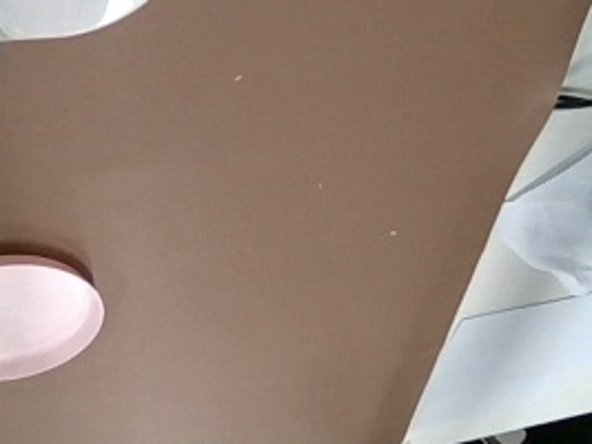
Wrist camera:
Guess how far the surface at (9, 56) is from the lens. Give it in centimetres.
56.0

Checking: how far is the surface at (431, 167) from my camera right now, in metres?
0.823

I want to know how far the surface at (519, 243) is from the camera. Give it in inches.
38.7

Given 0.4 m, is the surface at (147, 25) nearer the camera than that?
no

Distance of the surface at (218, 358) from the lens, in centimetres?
97.6

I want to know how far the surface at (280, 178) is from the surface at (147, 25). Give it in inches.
8.7

